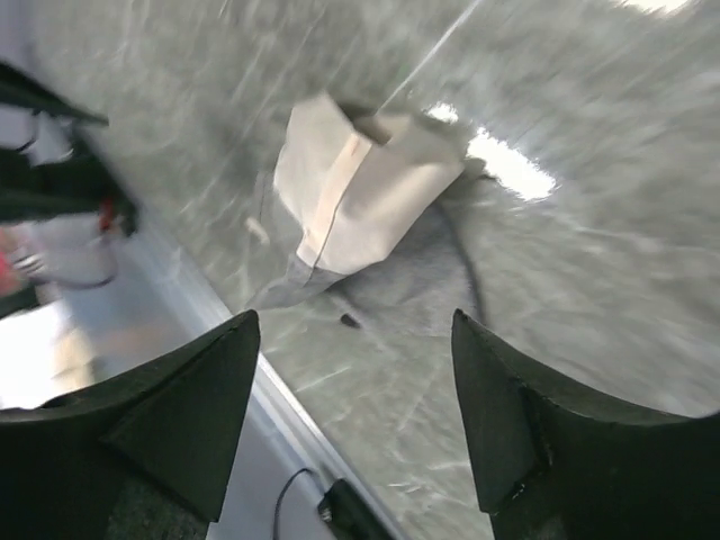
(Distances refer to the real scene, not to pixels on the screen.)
the point at x=160, y=489 distance from the point at x=129, y=115 - 528 millimetres
the point at x=246, y=141 distance from the point at x=567, y=233 - 261 millimetres
the point at x=657, y=133 distance from the point at x=366, y=109 - 156 millimetres
the point at x=584, y=278 depth estimate - 208 millimetres
nearer the camera, the point at x=366, y=109 or the point at x=129, y=115 - the point at x=366, y=109
range to the point at x=567, y=233 - 207 millimetres
